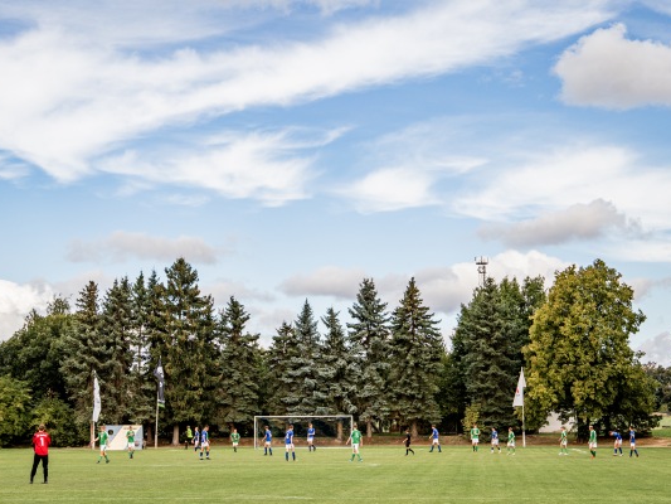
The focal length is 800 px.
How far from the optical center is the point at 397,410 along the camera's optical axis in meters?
77.9

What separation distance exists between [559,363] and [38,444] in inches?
1956

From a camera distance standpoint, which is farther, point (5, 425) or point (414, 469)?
point (5, 425)

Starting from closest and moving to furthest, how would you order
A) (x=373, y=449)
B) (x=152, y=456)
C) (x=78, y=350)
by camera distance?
(x=152, y=456) < (x=373, y=449) < (x=78, y=350)

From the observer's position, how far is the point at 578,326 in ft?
212

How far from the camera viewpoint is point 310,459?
149 ft

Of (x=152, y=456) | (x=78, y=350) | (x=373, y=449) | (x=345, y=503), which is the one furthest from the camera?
(x=78, y=350)

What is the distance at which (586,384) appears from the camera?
63.3 meters

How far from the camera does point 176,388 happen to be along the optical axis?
7584cm

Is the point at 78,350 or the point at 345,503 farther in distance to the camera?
the point at 78,350

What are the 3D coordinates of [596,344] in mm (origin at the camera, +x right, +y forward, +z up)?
(20887, 64363, -7422)

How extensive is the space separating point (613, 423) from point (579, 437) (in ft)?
11.3

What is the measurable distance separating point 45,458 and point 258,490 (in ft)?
25.1

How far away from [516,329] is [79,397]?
43.1m

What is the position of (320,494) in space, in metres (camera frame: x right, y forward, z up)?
(-0.41, 21.50, -6.53)

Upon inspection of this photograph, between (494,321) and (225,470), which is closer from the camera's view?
(225,470)

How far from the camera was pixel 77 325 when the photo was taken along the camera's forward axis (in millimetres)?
77888

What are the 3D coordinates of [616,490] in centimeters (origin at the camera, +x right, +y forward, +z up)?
(803, 2298, -683)

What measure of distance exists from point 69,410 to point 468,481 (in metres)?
61.8

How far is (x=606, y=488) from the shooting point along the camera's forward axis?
23914 mm

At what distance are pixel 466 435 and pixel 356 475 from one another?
51.1m

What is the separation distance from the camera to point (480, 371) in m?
77.5

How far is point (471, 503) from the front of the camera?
1902 cm
